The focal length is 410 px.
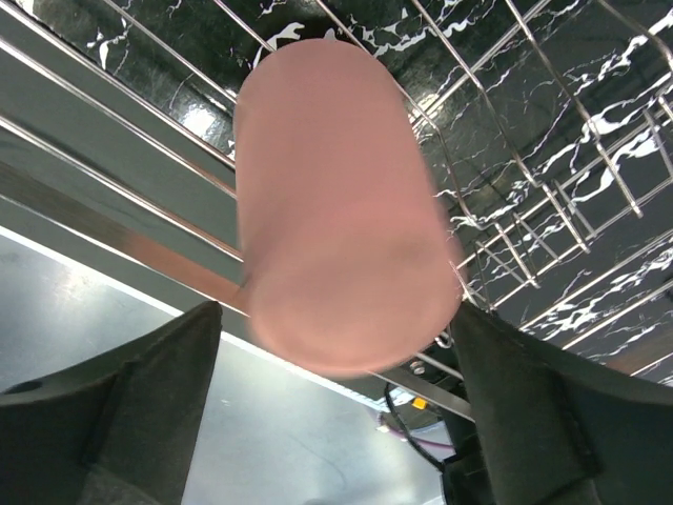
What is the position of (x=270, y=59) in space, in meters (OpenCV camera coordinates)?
(-0.031, -0.088, 0.183)

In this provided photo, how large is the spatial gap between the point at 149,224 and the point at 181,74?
0.099 metres

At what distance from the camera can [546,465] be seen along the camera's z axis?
7.8cm

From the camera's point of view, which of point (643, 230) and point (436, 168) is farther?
point (643, 230)

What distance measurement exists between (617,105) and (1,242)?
1.317ft

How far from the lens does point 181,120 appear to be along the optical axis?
8.97 inches

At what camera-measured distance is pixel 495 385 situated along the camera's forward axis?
4.05 inches

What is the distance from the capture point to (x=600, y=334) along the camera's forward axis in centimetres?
43.0

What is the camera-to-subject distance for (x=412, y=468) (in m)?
0.574

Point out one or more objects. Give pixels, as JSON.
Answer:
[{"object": "blurred pink tumbler", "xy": [337, 210]}]

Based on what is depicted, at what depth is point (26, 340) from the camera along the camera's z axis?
0.312m

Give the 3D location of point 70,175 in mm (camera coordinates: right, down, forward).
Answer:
(-156, -47, 235)

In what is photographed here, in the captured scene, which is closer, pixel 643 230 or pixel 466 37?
pixel 466 37

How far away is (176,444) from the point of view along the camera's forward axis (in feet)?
0.336

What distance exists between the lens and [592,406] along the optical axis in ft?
0.209

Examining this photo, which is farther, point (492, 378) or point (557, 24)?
point (557, 24)

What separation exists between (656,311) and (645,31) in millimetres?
303

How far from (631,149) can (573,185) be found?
0.043 m
